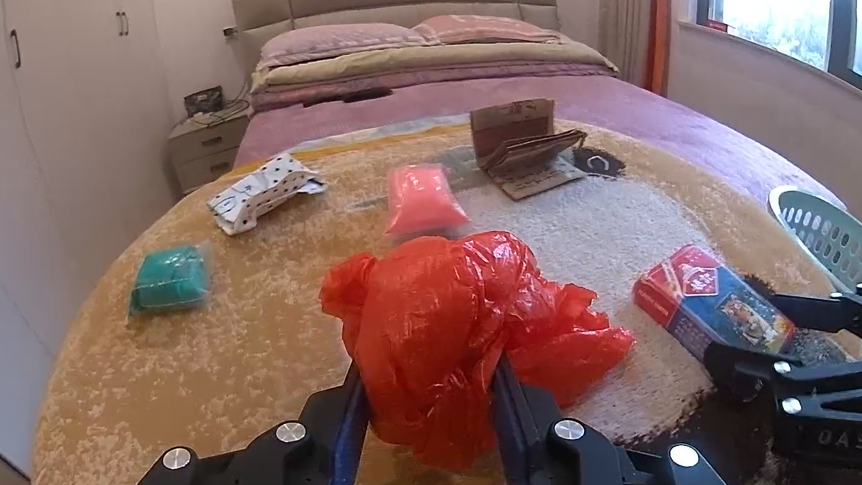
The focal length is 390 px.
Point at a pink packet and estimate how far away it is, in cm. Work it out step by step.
Pixel: (423, 198)
Endpoints: (388, 205), (455, 198)
Apparent size = √((455 − 388)² + (205 − 198)²) = 67 px
Actual size ≈ 4.4 cm
Distance from the camera = focal length × actual size / apparent size = 390 × 4.4 / 67 = 25.6 cm
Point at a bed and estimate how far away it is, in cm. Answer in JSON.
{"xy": [432, 79], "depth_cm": 143.5}
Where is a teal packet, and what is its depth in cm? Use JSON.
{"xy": [171, 278], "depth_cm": 19.2}
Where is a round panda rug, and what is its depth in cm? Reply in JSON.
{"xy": [116, 382], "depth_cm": 15.8}
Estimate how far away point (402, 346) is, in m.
0.095
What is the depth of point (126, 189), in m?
1.216
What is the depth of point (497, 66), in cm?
149.2
